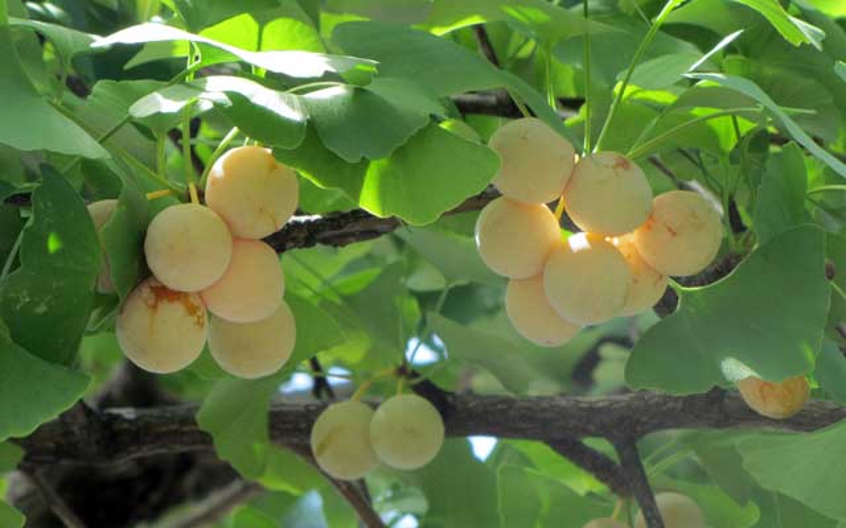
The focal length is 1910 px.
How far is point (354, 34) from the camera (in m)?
0.520
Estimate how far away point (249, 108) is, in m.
0.488
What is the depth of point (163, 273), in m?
0.504
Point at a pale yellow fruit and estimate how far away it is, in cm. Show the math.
Position in the image: (251, 192)
Edge pixels: (218, 159), (284, 223)
Apparent size = sqrt((284 - 218)^2 + (223 - 159)^2) = 92 px
Physical size: about 2.5 cm
Distance = focal length * physical size / apparent size = 1910 * 2.5 / 92 = 51.9 cm
